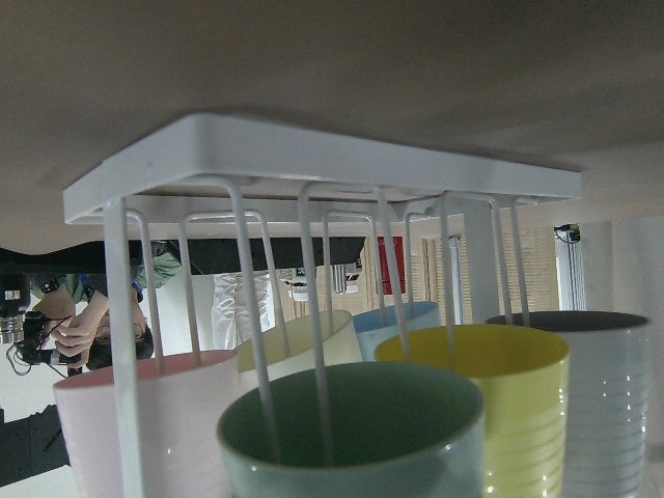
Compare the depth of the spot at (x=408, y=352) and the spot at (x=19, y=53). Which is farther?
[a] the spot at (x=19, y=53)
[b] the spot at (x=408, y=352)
[b] the spot at (x=408, y=352)

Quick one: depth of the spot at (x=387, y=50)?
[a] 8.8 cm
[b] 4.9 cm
[a] 8.8 cm

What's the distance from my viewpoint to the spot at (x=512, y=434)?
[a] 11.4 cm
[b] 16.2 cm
[b] 16.2 cm

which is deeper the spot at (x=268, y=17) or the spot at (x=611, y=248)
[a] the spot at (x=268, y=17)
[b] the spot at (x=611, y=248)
[b] the spot at (x=611, y=248)

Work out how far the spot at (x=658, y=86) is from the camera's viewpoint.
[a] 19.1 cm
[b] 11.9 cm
[b] 11.9 cm

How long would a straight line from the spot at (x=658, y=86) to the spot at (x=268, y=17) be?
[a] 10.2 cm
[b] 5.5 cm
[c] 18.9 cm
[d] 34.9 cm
[a] 10.2 cm

